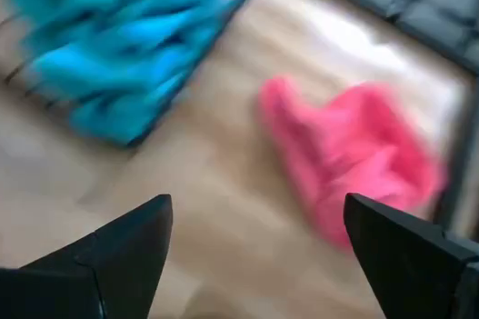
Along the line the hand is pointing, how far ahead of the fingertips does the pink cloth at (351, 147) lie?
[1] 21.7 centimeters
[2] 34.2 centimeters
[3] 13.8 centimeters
[1] 21.7 centimeters
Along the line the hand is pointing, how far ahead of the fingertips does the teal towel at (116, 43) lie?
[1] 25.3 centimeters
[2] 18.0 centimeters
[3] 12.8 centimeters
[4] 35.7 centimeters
[2] 18.0 centimeters
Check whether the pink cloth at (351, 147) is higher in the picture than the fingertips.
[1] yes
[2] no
[1] yes
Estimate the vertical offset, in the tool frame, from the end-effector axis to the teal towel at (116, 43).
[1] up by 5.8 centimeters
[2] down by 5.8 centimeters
[1] up by 5.8 centimeters
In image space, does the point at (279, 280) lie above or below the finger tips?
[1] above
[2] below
[2] below
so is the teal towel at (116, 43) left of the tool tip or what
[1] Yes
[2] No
[1] Yes
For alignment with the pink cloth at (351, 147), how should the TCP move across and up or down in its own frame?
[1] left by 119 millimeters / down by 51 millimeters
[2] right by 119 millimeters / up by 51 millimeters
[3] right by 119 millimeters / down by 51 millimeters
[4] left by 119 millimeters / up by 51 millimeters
[3] right by 119 millimeters / down by 51 millimeters
